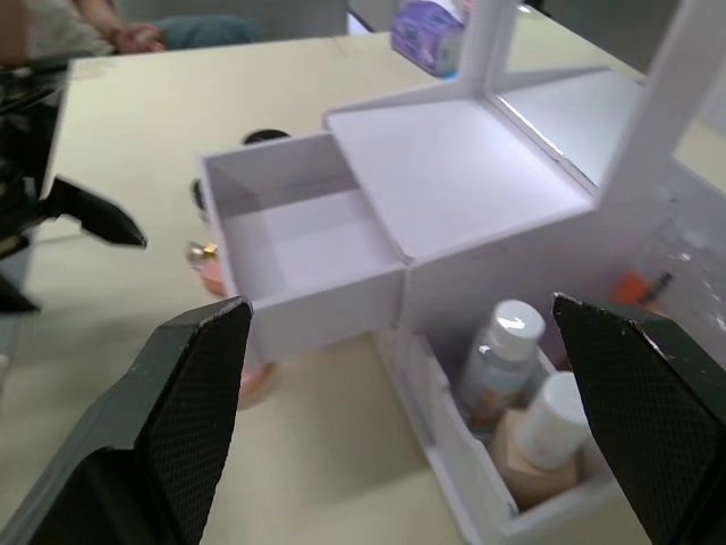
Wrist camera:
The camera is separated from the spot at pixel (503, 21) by 30 cm.
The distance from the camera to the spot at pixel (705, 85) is 19 cm.
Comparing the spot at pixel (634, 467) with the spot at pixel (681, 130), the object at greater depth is the spot at pixel (681, 130).
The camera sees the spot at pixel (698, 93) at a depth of 19 cm.
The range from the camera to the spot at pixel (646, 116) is 20 cm.
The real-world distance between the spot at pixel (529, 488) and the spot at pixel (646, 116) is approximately 18 cm.
